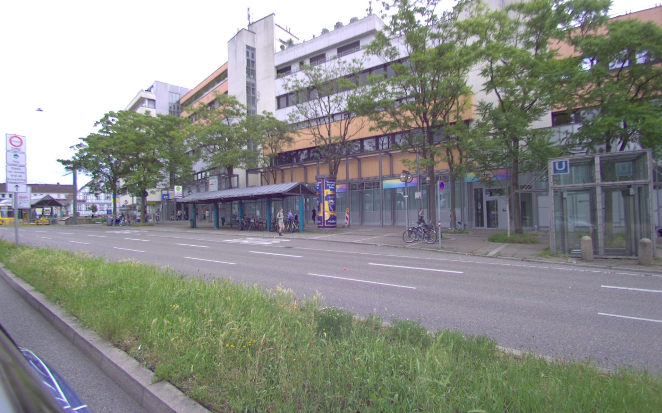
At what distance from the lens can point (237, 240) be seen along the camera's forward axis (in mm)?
22614

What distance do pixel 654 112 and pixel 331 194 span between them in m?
17.3

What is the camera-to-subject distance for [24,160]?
12.1 m

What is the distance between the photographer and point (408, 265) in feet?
37.2

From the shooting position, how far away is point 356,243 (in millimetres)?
18893

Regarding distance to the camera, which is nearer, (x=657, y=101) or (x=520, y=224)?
(x=657, y=101)

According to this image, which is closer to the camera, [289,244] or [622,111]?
[622,111]

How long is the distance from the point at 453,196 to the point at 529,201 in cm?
581

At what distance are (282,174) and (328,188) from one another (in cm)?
1506

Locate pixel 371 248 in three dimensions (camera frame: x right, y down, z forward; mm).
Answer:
(1982, 1985, 16827)

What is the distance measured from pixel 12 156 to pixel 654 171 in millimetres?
21211

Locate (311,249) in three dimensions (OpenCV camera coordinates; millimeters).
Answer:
(-980, 2067, 17180)

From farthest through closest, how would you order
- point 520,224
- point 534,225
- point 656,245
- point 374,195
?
point 374,195
point 534,225
point 520,224
point 656,245

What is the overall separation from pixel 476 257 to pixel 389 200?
18.9 metres

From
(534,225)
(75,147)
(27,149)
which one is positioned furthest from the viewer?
(75,147)

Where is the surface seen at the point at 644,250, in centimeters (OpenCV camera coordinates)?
(1055, 144, 1179)

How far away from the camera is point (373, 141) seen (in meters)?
36.0

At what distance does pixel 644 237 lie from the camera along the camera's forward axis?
1200cm

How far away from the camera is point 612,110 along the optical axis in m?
14.4

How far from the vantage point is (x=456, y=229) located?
78.0ft

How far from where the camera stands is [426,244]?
17829 millimetres

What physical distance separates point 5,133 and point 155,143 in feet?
86.4
